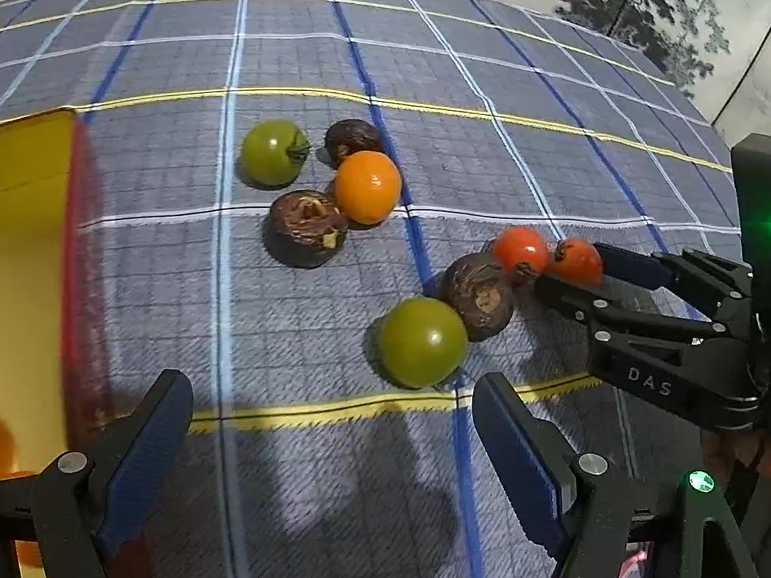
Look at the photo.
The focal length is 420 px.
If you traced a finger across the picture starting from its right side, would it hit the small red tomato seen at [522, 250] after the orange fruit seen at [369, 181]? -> no
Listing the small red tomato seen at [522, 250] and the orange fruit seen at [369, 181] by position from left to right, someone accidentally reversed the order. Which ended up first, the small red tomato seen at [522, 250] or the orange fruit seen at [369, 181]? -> the small red tomato
